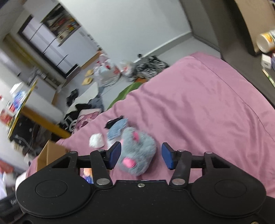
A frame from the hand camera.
(1) Please compare the spot at pixel (x=175, y=66) and the grey plush @ (x=137, y=152) and say which is nearer to the camera. Tell me briefly.
Solution: The grey plush @ (x=137, y=152) is the nearer one.
(2) depth check: the spot at pixel (x=39, y=81) vs the spot at pixel (x=239, y=107), which is farther
Tell me briefly.
Solution: The more distant is the spot at pixel (x=39, y=81).
(3) Which one is less deep in the scene, the spot at pixel (x=116, y=40) or the spot at pixel (x=143, y=56)? Tell me briefly.
Solution: The nearer one is the spot at pixel (x=116, y=40).
(4) What's the distance from my viewpoint to the spot at pixel (x=160, y=56)? Tell me briefly.
Solution: 121.6 cm from the camera.
(5) I want to know how far the grey plush @ (x=137, y=152) is from the spot at pixel (x=239, y=107). Tell me briefly.
Solution: The distance is about 21.5 cm.
(6) The spot at pixel (x=143, y=56) from the spot at pixel (x=39, y=81), distance? Tell me briefly.
Solution: Just about 230.9 cm.
